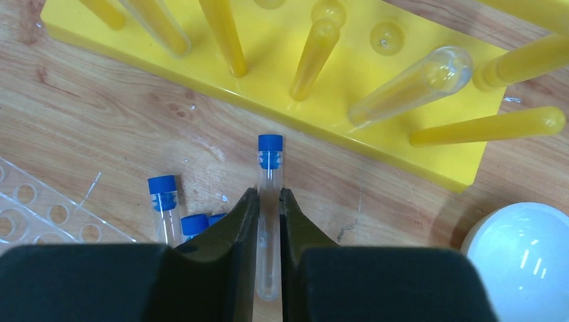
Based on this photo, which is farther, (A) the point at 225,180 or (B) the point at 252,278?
(A) the point at 225,180

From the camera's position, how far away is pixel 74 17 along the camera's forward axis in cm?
13.9

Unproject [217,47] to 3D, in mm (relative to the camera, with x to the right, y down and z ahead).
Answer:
(-32, -55, 142)

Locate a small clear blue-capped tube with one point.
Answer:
(270,215)

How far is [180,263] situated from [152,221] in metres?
0.124

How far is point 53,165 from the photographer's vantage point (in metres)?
0.150

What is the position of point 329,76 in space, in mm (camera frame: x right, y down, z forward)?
(23, -41, 143)

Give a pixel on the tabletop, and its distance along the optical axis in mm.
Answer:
(100, 114), 152 mm

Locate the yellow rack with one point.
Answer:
(282, 74)

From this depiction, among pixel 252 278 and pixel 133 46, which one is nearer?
pixel 252 278

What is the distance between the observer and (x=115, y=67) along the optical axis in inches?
6.02

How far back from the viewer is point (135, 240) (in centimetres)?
15.0

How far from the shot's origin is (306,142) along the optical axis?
156mm

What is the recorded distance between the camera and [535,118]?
7.7cm

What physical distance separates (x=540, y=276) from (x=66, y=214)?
242mm

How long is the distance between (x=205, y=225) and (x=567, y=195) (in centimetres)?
20.1

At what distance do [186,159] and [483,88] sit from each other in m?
0.156

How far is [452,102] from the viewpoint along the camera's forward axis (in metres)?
0.145

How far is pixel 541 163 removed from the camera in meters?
0.161

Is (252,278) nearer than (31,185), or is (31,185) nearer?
(252,278)
